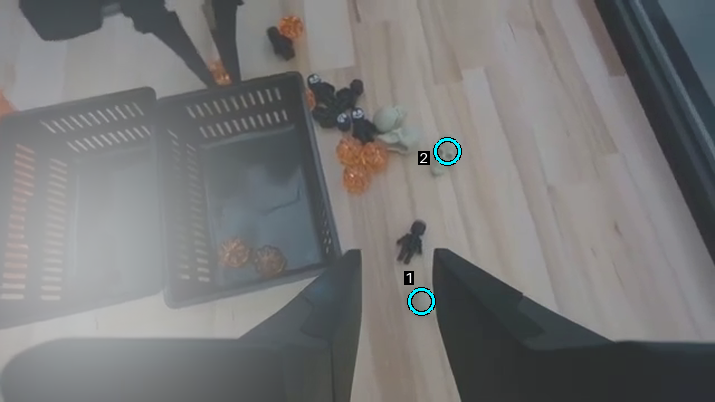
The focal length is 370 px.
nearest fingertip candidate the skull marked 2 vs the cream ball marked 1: The cream ball.
